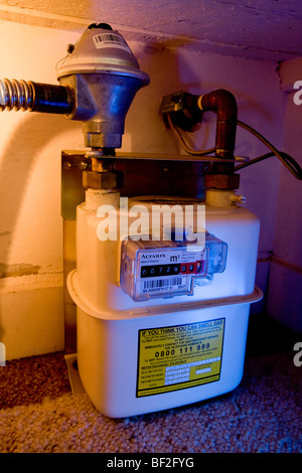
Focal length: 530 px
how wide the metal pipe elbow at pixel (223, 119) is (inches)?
1.9 in or so.

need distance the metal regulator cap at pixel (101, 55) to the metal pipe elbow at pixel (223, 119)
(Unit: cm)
Close to 18.8 cm.

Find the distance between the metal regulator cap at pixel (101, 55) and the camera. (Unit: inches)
Close to 24.0 in.

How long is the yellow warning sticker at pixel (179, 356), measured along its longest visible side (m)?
It's about 0.116 m long.

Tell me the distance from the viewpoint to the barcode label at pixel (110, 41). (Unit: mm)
The camera is 624 mm from the barcode label at pixel (110, 41).

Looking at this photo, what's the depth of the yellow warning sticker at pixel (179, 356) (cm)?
Depth: 64.9 cm.

